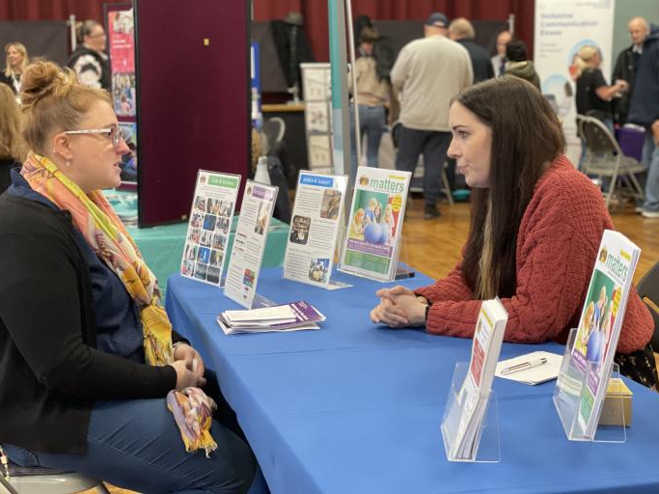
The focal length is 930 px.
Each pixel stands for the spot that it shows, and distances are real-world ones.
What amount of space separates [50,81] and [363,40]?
6.84 meters

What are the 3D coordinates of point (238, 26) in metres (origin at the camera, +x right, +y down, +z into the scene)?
(-0.33, -0.80, 3.37)

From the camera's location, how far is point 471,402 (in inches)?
48.9

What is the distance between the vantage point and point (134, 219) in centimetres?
341

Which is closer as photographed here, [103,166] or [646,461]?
[646,461]

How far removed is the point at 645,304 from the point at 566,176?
44 centimetres

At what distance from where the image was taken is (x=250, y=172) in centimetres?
358

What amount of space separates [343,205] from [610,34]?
6.91 meters

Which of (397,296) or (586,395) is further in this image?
(397,296)

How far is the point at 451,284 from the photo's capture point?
2.26 m

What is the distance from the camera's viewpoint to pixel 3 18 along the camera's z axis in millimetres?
9234

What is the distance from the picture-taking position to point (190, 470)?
171 centimetres

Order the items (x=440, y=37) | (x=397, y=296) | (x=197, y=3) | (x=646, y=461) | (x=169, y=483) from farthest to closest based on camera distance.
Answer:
(x=440, y=37)
(x=197, y=3)
(x=397, y=296)
(x=169, y=483)
(x=646, y=461)

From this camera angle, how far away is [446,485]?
1.20 m

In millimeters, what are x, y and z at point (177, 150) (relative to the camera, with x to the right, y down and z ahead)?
(-542, -345, 3294)

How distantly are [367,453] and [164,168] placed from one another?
7.05ft

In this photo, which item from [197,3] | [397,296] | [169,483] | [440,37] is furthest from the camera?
[440,37]

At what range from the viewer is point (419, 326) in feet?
6.67

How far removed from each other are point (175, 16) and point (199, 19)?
0.34 feet

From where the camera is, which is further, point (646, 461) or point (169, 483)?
point (169, 483)

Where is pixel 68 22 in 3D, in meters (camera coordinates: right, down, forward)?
(-2.57, -2.22, 9.14)

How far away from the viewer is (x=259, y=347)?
1884mm

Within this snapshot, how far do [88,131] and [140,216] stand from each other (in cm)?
146
